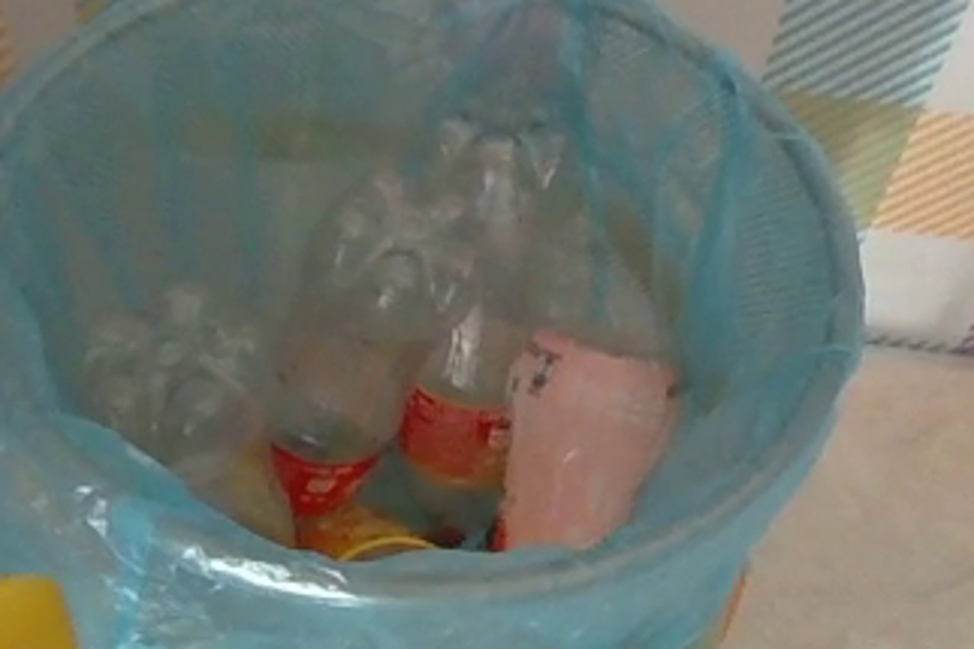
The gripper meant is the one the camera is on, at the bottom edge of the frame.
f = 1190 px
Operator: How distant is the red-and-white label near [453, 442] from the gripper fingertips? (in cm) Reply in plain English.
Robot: The red-and-white label near [453, 442] is located 39.9 cm from the end effector's fingertips.
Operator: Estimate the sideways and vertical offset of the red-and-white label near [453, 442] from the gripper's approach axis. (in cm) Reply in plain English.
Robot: The in-plane displacement from the gripper axis to the red-and-white label near [453, 442] amounts to 4.0 cm left and 23.2 cm down.
